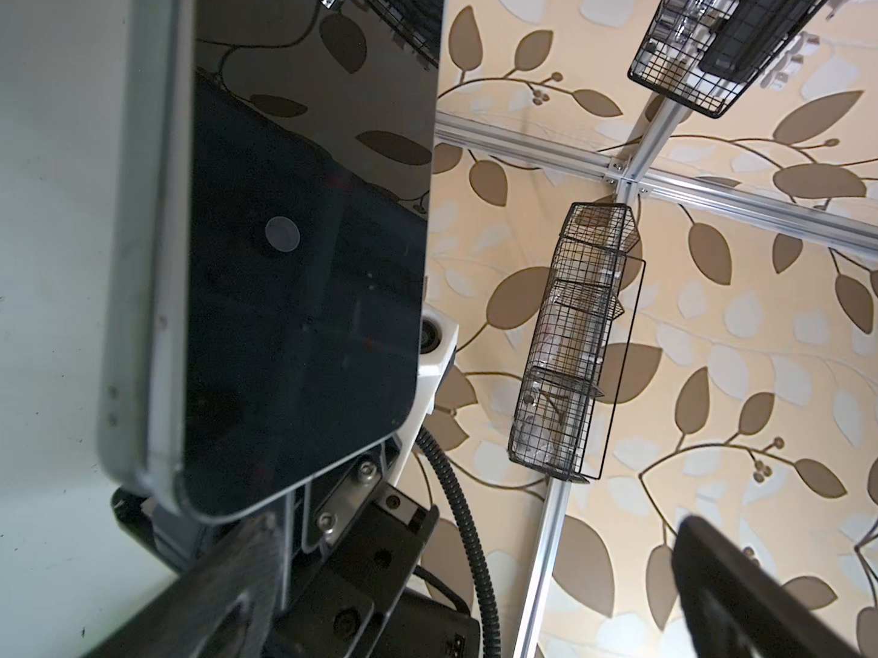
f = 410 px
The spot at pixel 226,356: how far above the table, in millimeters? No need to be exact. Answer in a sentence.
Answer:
Relative to the table, the height of the spot at pixel 226,356 is 229mm.
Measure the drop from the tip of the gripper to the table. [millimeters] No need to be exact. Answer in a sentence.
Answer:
The tool tip's height over the table is 276mm.
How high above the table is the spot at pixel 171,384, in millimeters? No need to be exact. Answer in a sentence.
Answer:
Relative to the table, the height of the spot at pixel 171,384 is 226mm.
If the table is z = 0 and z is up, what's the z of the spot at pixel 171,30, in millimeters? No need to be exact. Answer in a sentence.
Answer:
The spot at pixel 171,30 is 216mm above the table.
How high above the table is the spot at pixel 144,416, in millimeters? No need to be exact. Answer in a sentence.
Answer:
The spot at pixel 144,416 is 224mm above the table.
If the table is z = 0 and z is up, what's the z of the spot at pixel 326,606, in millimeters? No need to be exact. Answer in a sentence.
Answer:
Relative to the table, the height of the spot at pixel 326,606 is 235mm.
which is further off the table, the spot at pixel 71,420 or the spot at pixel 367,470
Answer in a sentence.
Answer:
Of the spot at pixel 71,420 and the spot at pixel 367,470, the spot at pixel 367,470 is higher.
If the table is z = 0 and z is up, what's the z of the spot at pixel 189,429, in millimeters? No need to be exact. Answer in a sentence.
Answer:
Relative to the table, the height of the spot at pixel 189,429 is 229mm.
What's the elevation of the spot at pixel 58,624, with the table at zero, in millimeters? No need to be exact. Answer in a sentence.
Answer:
Relative to the table, the height of the spot at pixel 58,624 is 0mm.
